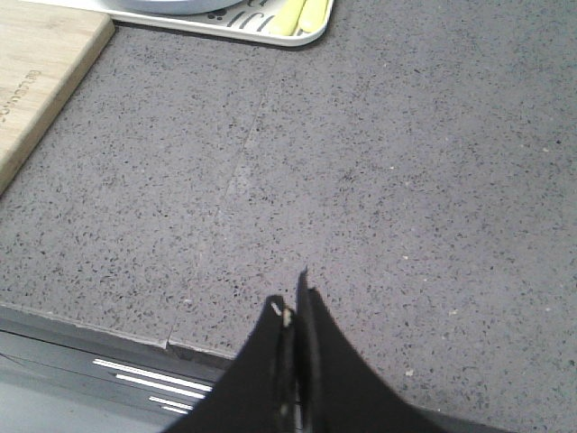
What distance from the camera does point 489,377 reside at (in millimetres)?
252

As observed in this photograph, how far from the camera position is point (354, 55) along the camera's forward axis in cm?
40.0

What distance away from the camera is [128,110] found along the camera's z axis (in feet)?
1.195

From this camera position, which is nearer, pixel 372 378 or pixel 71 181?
pixel 372 378

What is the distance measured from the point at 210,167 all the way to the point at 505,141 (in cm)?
22.8

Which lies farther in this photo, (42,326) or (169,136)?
(169,136)

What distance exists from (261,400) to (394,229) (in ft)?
0.813

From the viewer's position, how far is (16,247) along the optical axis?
0.981 feet

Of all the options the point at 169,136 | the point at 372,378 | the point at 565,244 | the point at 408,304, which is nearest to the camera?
the point at 372,378

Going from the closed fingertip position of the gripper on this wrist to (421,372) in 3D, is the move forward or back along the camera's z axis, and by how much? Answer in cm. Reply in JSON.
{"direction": "forward", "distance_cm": 13.7}

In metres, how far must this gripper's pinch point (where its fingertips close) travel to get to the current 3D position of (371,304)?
0.168

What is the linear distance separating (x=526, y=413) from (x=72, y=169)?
33.3 centimetres

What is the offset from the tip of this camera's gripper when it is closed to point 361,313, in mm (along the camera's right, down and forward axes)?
(43, 34, 155)

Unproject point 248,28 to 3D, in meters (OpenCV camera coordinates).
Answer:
(-0.035, -0.165, 0.414)

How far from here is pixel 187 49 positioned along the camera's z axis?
40.4cm

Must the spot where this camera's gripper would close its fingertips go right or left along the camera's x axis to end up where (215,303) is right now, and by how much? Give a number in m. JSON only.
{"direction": "left", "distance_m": 0.047}

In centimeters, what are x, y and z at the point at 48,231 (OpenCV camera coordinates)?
(-16.2, 1.7, 30.5)

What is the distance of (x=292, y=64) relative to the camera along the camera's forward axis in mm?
393

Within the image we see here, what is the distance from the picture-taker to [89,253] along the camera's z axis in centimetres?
29.6

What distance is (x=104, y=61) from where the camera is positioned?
0.395 meters

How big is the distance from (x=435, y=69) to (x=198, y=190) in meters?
0.234

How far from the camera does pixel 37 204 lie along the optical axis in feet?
1.039

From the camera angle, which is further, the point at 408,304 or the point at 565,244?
the point at 565,244

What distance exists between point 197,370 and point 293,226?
0.385 feet

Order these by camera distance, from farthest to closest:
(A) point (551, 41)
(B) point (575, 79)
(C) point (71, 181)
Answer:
(A) point (551, 41) → (B) point (575, 79) → (C) point (71, 181)

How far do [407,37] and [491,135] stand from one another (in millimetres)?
130

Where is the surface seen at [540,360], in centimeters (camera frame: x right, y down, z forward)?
(14.6, 8.9, 25.7)
